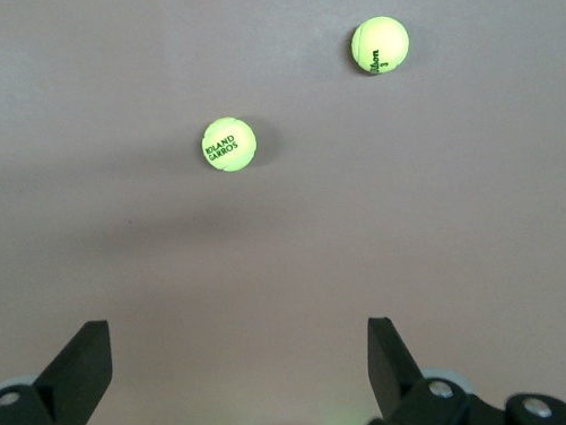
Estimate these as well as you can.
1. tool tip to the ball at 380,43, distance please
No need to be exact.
Close to 430 millimetres.
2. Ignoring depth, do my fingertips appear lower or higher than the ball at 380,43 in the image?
The fingertips are lower in the image.
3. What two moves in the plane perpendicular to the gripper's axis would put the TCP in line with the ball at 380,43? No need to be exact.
Move 146 millimetres to the right and 163 millimetres up.
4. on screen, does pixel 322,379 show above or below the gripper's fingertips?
Pixel 322,379 appears below the gripper's fingertips in the frame.
